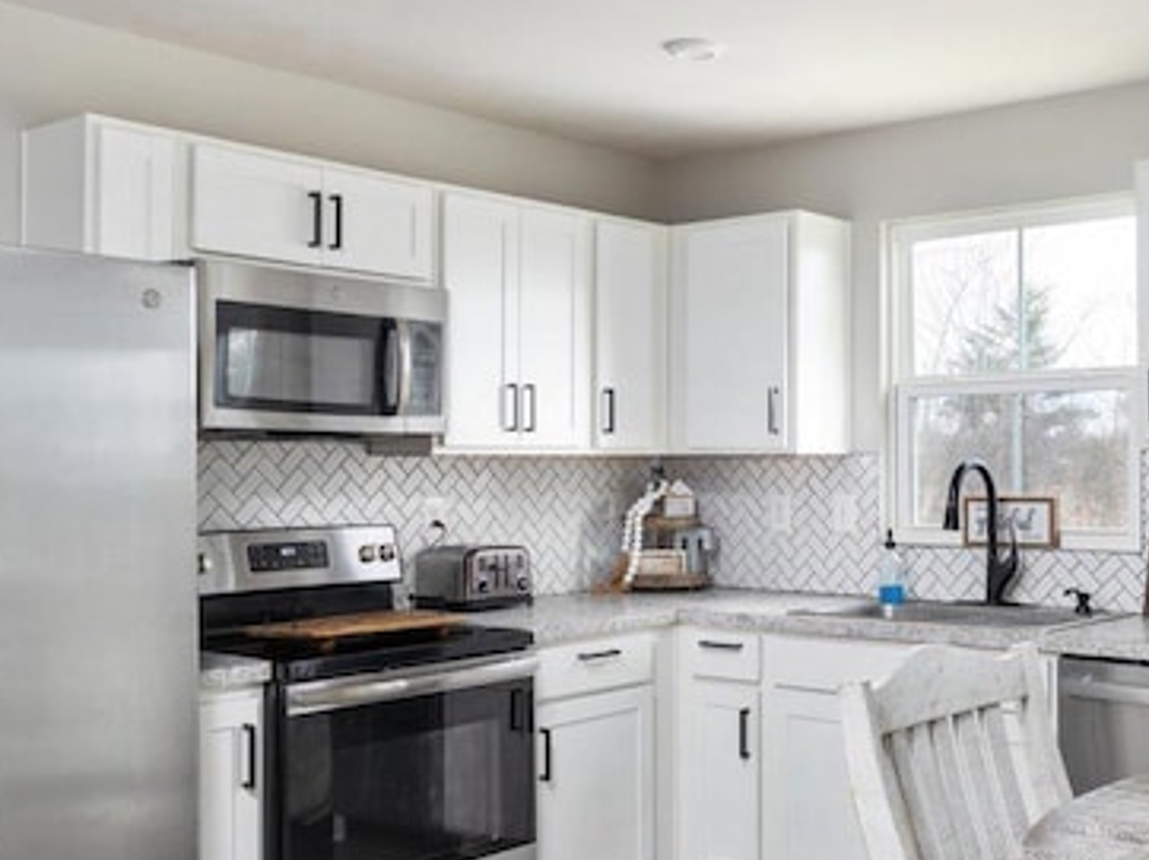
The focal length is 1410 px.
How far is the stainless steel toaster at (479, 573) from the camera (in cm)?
412.5
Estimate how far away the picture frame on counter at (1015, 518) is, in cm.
426.6
